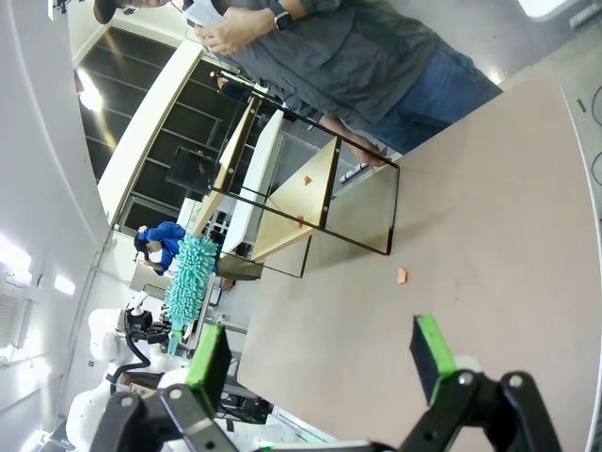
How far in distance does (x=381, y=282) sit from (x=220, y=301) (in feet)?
13.26

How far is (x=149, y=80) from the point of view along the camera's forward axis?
190.32 inches

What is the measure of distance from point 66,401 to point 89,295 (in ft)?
6.44

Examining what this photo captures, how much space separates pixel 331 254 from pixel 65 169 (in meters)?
3.02

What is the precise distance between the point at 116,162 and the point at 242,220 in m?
3.59

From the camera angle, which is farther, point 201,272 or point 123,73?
point 123,73

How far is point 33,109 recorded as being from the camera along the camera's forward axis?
66.36 inches

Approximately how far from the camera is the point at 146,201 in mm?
4824

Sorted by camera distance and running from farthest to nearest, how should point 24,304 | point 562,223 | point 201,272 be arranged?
point 24,304 → point 201,272 → point 562,223

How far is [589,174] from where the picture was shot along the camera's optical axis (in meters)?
0.30

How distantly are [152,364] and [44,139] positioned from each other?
6.306 feet

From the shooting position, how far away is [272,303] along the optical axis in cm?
113.1

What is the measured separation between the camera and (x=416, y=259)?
0.56 metres

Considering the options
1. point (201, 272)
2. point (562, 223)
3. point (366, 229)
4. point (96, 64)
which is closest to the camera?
point (562, 223)

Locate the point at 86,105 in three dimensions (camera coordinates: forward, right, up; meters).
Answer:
(4.437, -3.498, 2.056)

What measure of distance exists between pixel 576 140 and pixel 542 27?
5.581ft

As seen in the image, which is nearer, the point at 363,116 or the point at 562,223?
the point at 562,223

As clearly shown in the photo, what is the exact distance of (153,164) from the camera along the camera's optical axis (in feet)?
15.98

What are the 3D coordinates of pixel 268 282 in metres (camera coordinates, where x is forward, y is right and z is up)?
(1.254, -0.123, -0.185)

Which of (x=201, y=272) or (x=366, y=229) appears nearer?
(x=366, y=229)

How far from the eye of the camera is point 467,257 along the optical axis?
45.7 cm

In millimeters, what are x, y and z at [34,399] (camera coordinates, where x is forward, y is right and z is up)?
(3034, -3525, -2203)

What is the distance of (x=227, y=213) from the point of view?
10.951 ft
